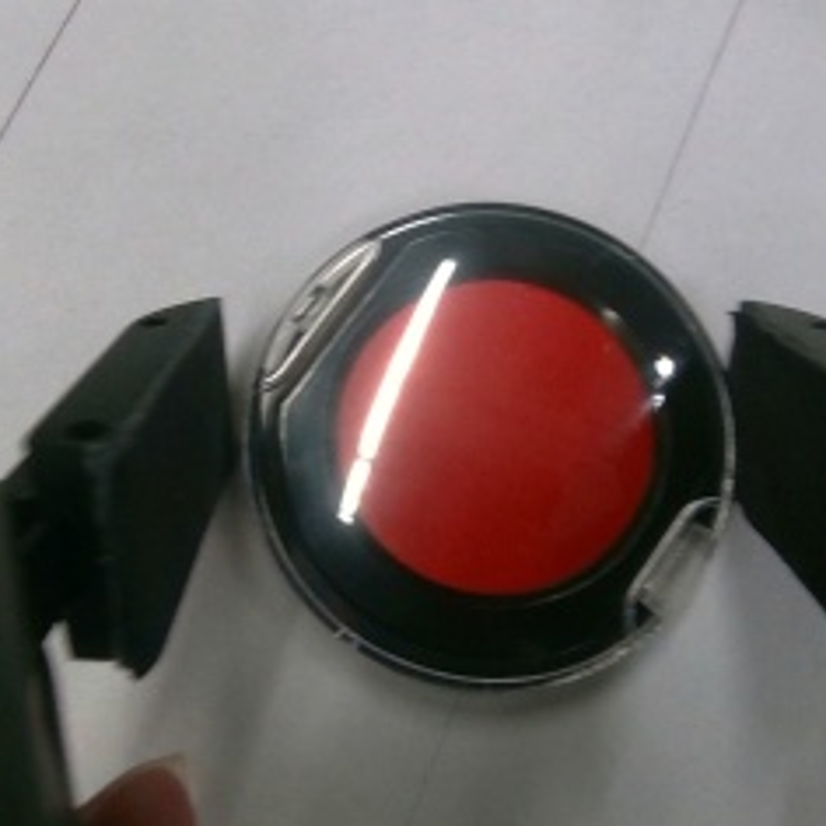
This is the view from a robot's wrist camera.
<question>Is the round red disc more than 2 centimeters wide, edge to edge? (yes/no)</question>
<answer>yes</answer>
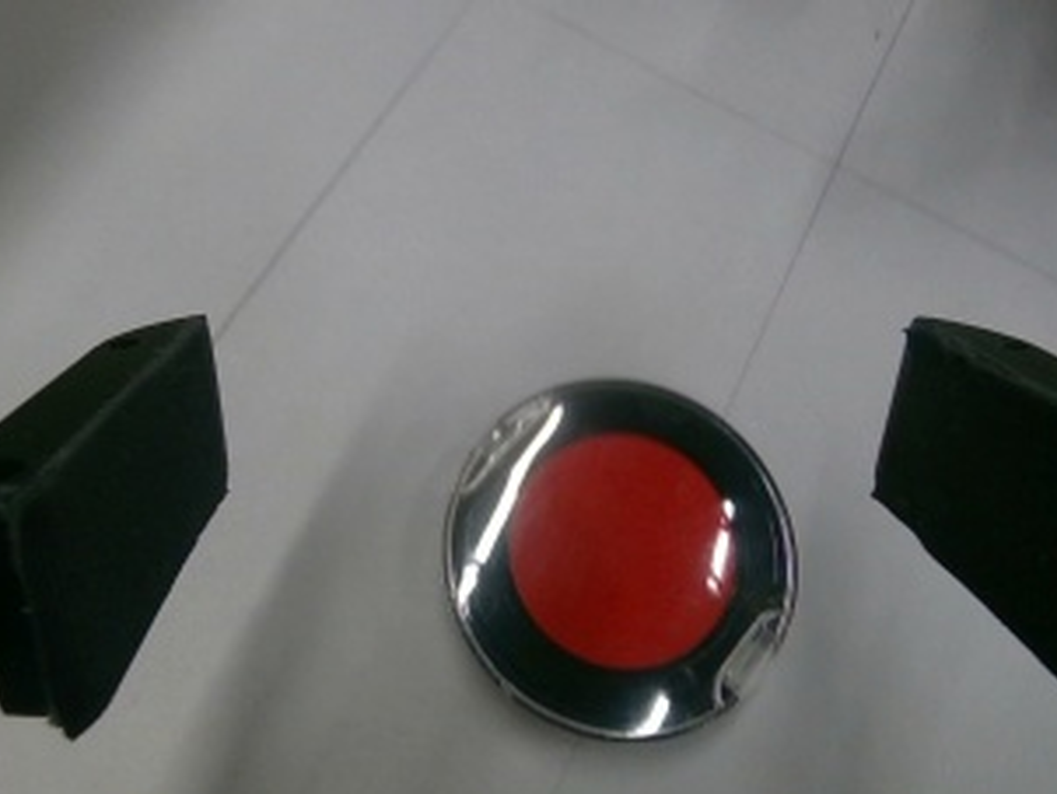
<question>Is the round disc more than 3.6 centimeters wide, edge to edge? (yes/no)</question>
<answer>yes</answer>
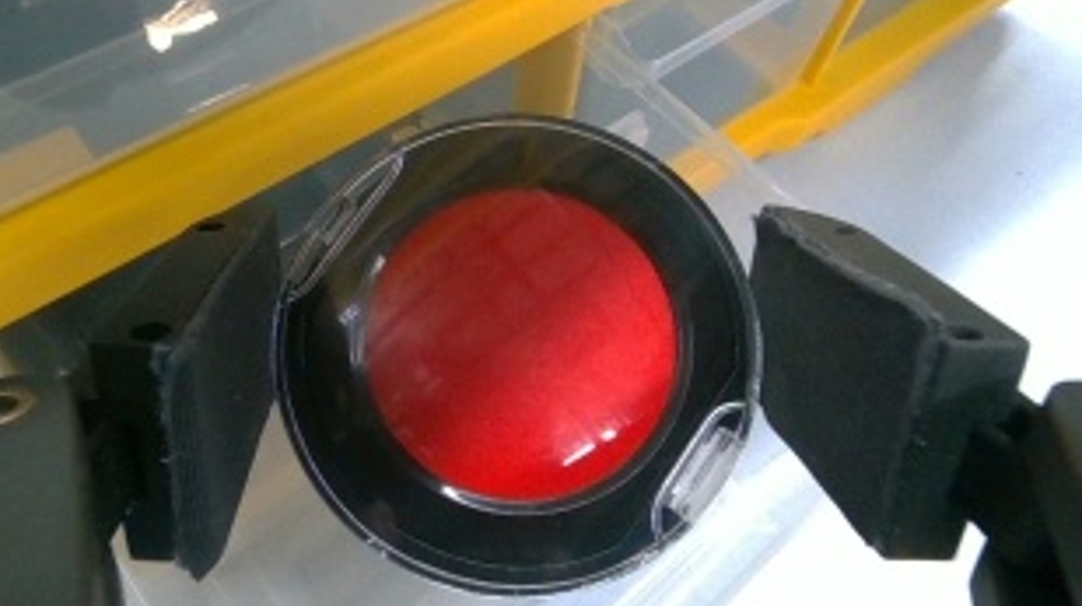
<question>Is the red disc more than 8.5 centimeters wide, edge to edge? (yes/no)</question>
<answer>no</answer>
